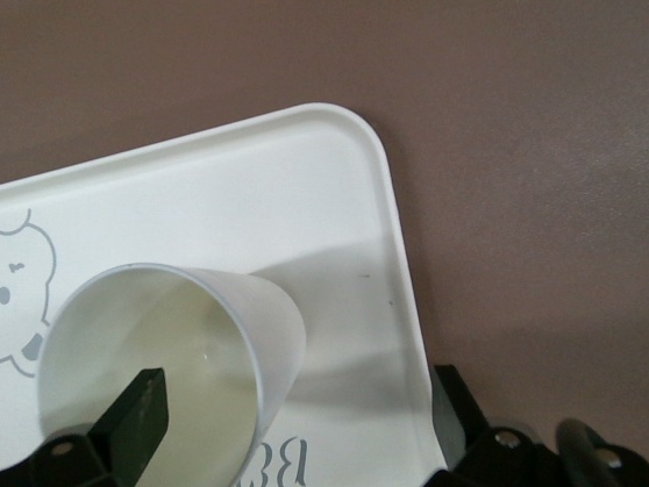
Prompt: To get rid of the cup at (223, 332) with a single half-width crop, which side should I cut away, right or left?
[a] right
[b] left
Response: b

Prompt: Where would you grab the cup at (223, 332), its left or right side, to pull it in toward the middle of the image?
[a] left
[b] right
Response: b

